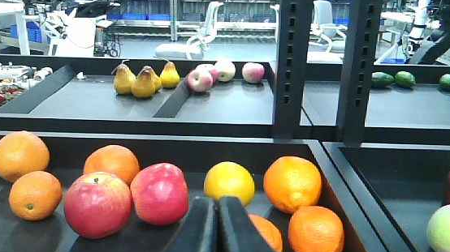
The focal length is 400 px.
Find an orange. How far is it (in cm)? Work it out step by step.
Location: (315, 230)
Opposite edges: (288, 235), (343, 235)
Apparent size = 343 - 288 = 55 px
Real size ~ 7.2 cm
Distance from the camera = focal length * real size / apparent size = 400 * 7.2 / 55 = 52.4 cm
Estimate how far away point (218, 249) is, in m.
0.105
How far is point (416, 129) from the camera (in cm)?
87.6
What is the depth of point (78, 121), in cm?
90.3
